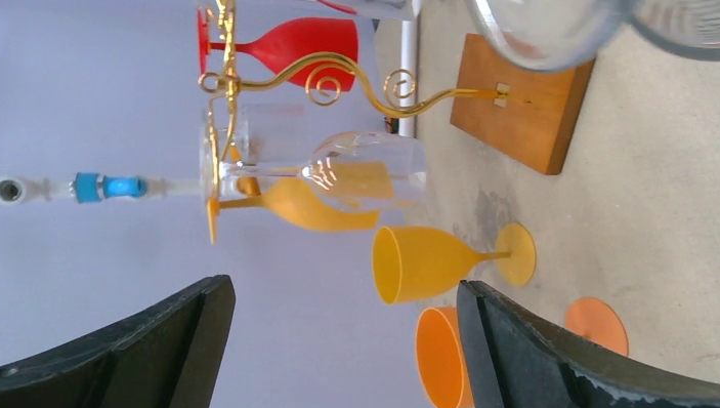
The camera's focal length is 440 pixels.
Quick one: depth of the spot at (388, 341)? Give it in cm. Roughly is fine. About 75 cm
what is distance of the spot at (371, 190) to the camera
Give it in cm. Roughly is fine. About 36 cm
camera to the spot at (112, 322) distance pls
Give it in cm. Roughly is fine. About 66 cm
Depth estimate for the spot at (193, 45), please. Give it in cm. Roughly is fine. About 87 cm
